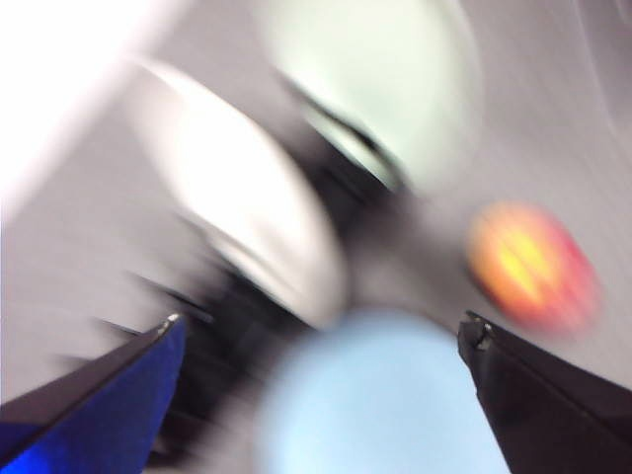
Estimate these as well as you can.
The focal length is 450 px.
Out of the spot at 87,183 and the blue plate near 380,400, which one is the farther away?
the spot at 87,183
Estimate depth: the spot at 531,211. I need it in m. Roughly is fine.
0.36m
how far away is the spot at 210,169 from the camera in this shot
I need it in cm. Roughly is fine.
39cm
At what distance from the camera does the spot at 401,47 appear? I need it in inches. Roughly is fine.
14in
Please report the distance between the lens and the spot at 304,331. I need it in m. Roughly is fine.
0.40m
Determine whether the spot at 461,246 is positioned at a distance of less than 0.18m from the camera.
no
